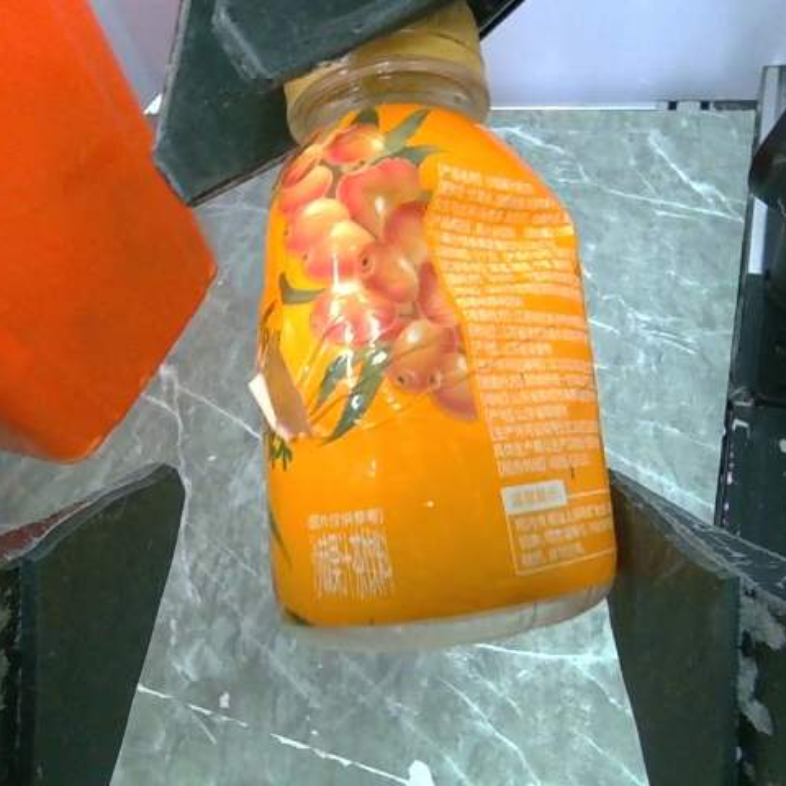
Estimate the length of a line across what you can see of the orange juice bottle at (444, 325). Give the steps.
Physical span ≈ 5.6 cm
Edge pixels: (257, 346), (583, 310)
Span in the image = sqrt((583 - 257)^2 + (346 - 310)^2) = 328 px
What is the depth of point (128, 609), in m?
0.122
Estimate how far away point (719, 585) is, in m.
0.087
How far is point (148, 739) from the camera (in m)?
0.413
